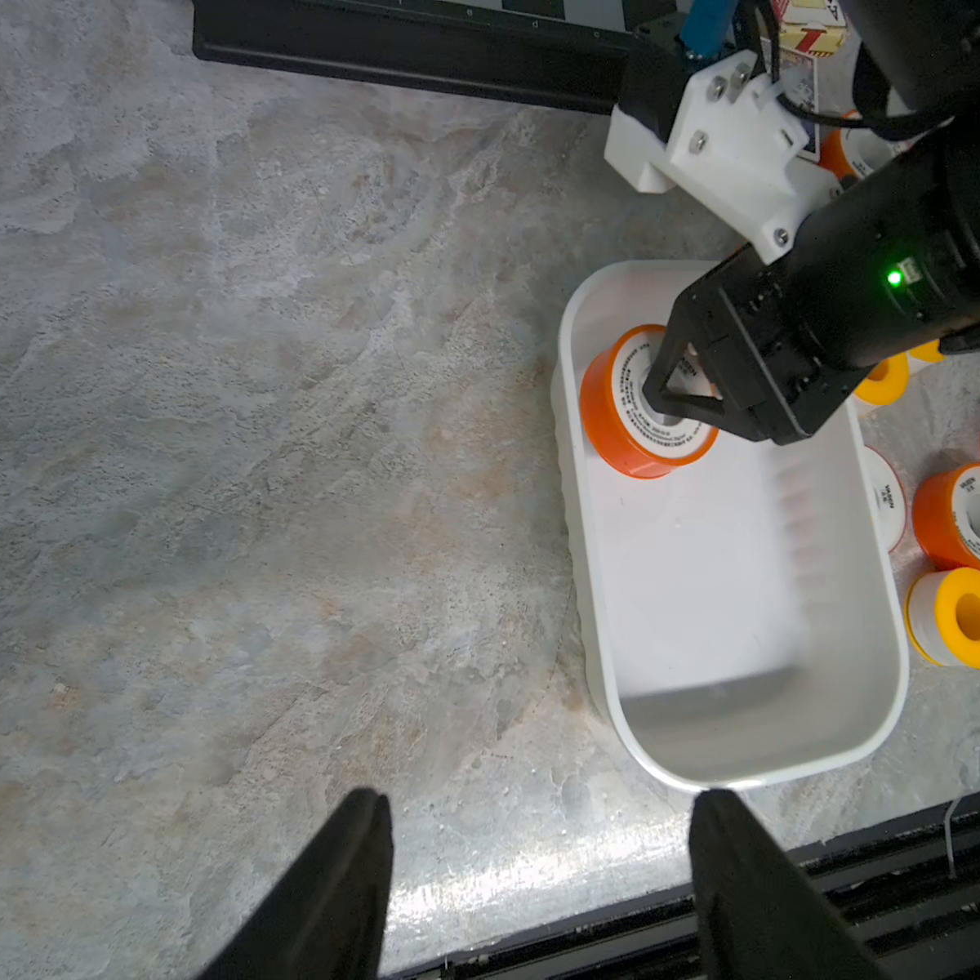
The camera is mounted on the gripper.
Would the shallow white storage box at [701, 594] get closer to the centre if the camera's view shifted left?
Answer: no
If the orange spool at [638, 410] were pushed directly toward the centre of the photo, which way would it move in the image, left or right?
Answer: left
Suppose you trimmed away the left half of the picture. Would most of the orange spool at [638, 410] remain?
Answer: yes
